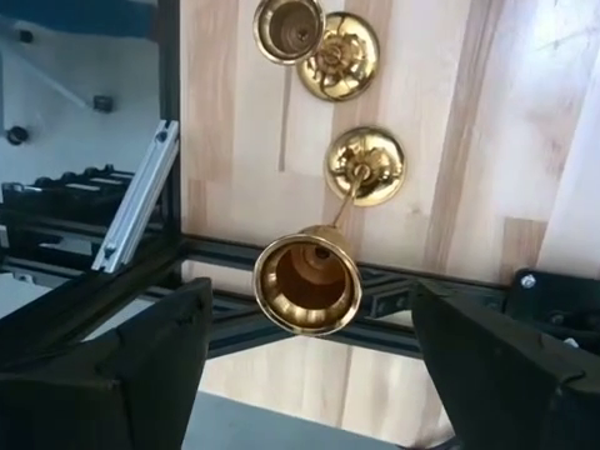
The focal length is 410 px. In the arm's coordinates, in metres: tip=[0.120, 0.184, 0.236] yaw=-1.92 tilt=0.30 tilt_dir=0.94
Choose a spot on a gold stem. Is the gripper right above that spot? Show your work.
Gold stem: at (359, 173)
Where the gripper would land: (326, 270)
Error right in the image ≈ -0.011 m, ignoring height (the point only appears right of the landing spot because of the viewpoint)
Error up in the image ≈ -0.002 m
Image right, in the arm's axes = (cos(yaw), sin(yaw)) = (cos(-1.92), sin(-1.92)) = (-0.342, -0.940)
Image up, in the arm's axes = (-sin(yaw), cos(yaw)) = (0.940, -0.342)
Move = error right * image right + error up * image up = -0.011 * (-0.342, -0.940) + (-0.002) * (0.940, -0.342) = (0.002, 0.011) m
Target = tip + move = (0.120, 0.184) + (0.002, 0.011) = (0.122, 0.195) m
Length of the move = sqrt(0.002^2 + 0.011^2) = 0.011 m
Lined up (within 0.02 m)? 0.011 < 0.02, so yes
